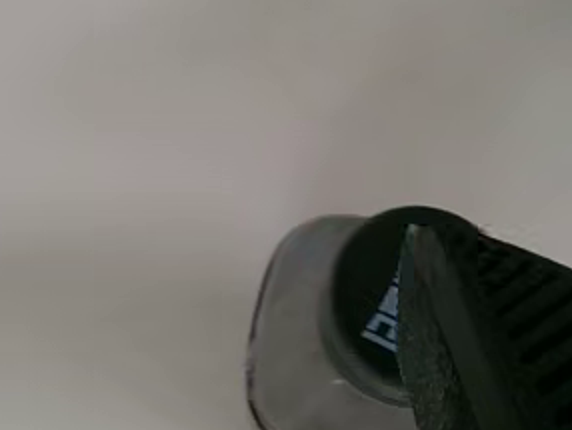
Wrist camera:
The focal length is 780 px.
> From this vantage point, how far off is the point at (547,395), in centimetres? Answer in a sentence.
The point at (547,395) appears at a camera distance of 8.8 cm.
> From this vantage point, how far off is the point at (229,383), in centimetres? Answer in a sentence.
The point at (229,383) appears at a camera distance of 31.3 cm.
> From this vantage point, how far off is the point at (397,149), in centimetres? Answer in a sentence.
The point at (397,149) appears at a camera distance of 35.3 cm.
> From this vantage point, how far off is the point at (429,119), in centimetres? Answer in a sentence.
The point at (429,119) appears at a camera distance of 35.9 cm.
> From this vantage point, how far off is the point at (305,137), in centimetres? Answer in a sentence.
The point at (305,137) appears at a camera distance of 35.1 cm.
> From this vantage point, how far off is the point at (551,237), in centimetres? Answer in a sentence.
The point at (551,237) appears at a camera distance of 34.4 cm.
